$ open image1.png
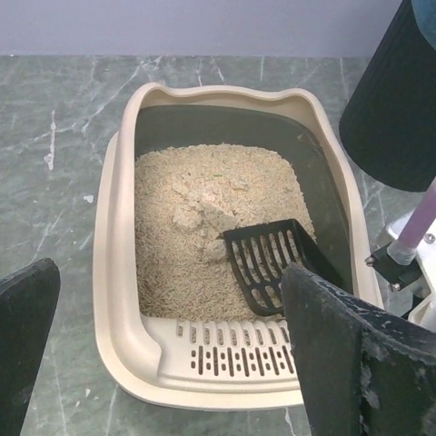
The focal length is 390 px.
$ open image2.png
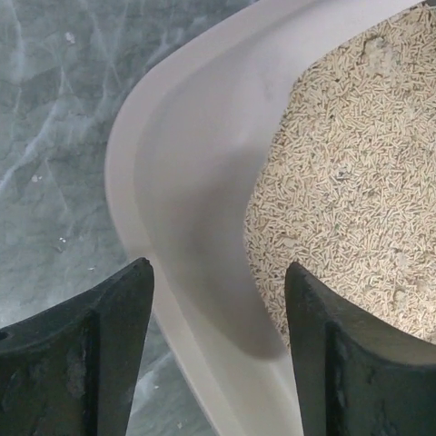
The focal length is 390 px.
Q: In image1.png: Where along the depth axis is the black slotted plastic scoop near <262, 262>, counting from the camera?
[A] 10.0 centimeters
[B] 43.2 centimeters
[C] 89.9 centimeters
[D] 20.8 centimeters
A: B
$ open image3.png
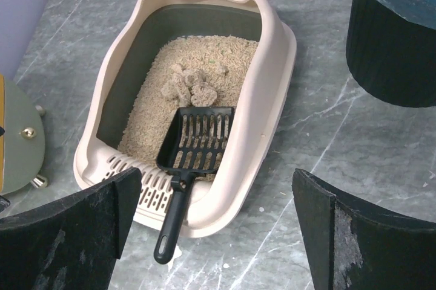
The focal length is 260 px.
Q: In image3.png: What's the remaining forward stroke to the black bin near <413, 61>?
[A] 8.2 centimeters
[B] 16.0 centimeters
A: B
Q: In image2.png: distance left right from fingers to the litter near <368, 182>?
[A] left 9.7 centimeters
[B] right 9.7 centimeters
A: B
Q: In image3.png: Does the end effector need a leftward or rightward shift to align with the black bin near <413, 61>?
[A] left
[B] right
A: B
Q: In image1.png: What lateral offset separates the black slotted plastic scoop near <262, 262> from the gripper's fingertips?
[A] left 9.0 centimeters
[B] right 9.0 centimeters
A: B
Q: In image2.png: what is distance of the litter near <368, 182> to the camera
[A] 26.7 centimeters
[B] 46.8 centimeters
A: A
